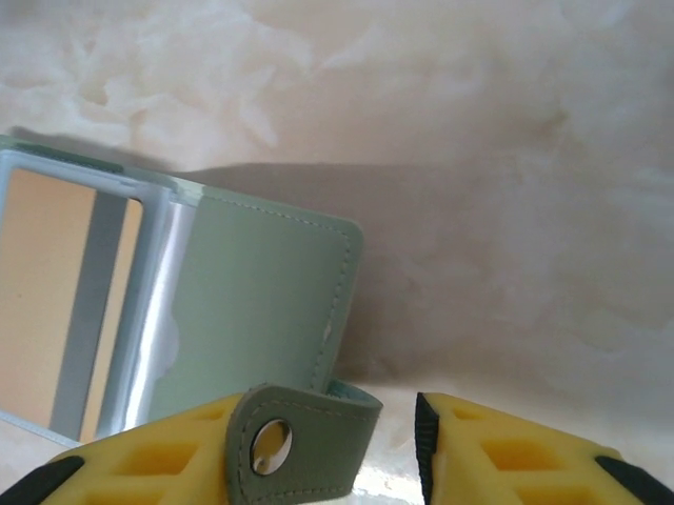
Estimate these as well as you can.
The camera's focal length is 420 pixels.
camera depth of the spot at pixel (x=510, y=104):
11.6 centimeters.
depth of the spot at pixel (x=251, y=255):
11.8 centimeters.
more distant: the spot at pixel (x=354, y=262) or the spot at pixel (x=252, y=99):
The spot at pixel (x=252, y=99).
the spot at pixel (x=81, y=137) distance to camera:
15.4 centimeters.
